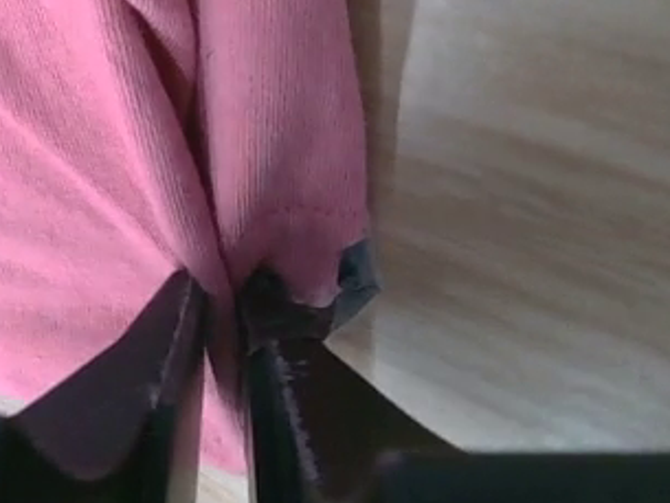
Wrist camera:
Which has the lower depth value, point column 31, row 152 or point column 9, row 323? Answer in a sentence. Of the two, point column 31, row 152 and point column 9, row 323, the one nearest the camera is point column 31, row 152.
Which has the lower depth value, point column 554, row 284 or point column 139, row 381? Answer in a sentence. Of the two, point column 554, row 284 and point column 139, row 381, the one nearest the camera is point column 139, row 381.
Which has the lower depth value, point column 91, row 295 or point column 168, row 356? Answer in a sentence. Of the two, point column 91, row 295 and point column 168, row 356, the one nearest the camera is point column 168, row 356.
